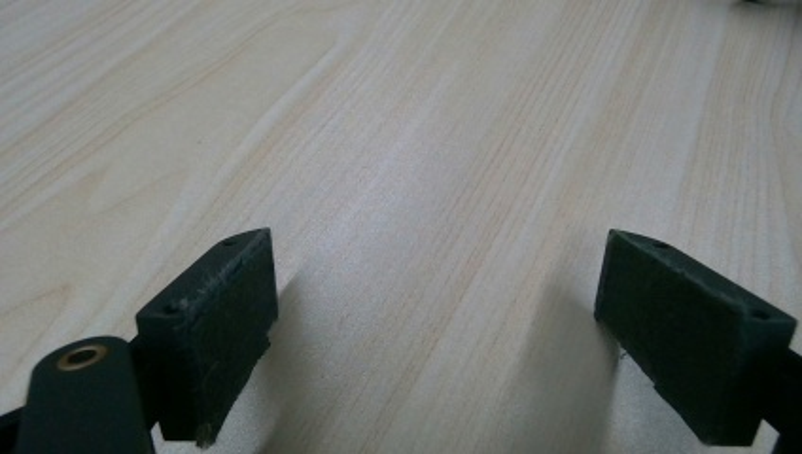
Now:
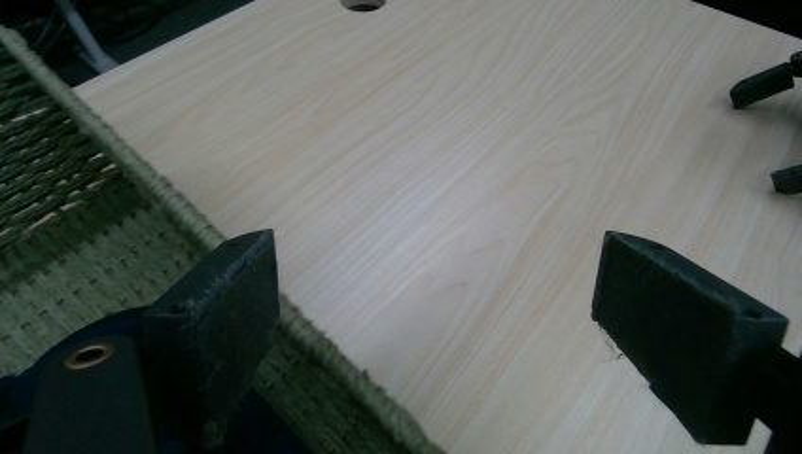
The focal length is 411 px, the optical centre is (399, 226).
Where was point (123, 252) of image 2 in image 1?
out of view
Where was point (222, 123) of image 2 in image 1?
out of view
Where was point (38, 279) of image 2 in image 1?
out of view
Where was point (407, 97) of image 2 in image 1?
out of view
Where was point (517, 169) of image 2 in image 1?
[254, 28]
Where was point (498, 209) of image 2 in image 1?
[195, 108]
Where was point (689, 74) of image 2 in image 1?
out of view
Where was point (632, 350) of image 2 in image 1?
on the gripper
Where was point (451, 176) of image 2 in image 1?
[109, 61]
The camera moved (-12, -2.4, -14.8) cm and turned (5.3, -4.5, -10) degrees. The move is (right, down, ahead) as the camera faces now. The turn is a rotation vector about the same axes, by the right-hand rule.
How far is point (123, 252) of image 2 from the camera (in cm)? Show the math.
Same point in image 1: out of view, so can't triangulate
Estimated depth ≈ 25.7 cm
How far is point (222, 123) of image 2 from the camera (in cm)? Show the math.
Same point in image 1: out of view, so can't triangulate
Estimated depth ≈ 33.0 cm
